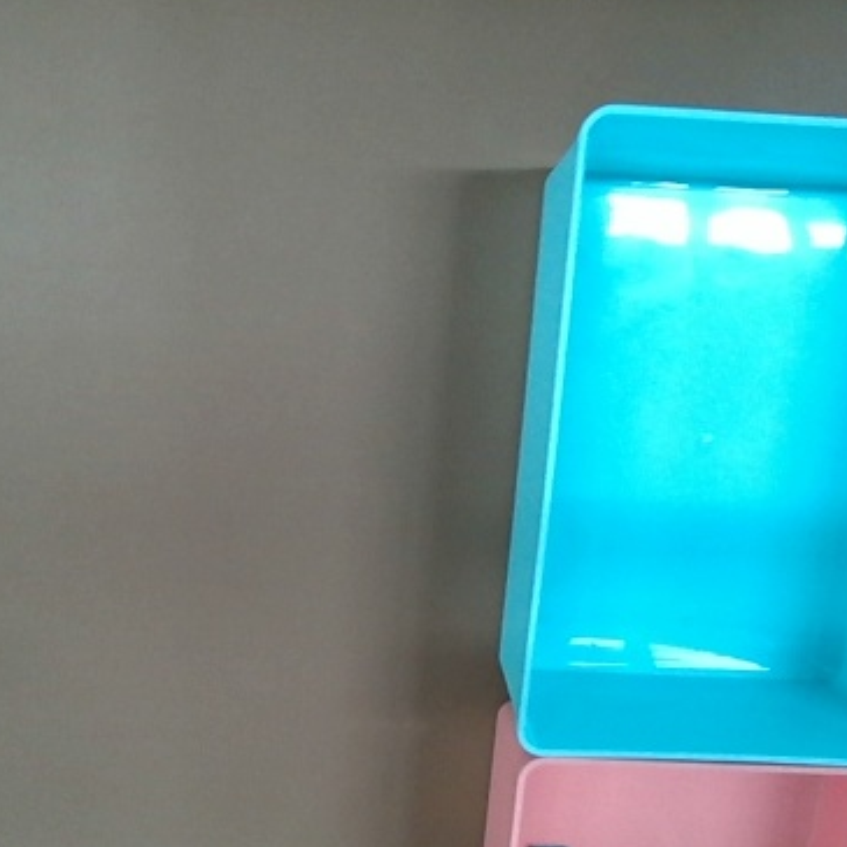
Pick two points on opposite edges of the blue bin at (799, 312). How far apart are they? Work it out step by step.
Actual size ≈ 31.8 cm
Opposite edges: (754, 758), (816, 117)
Size in the image = sqrt((816 - 754)^2 + (758 - 117)^2) = 644 px
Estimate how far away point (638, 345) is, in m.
0.53
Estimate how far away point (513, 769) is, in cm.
51.0
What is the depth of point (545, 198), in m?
0.50
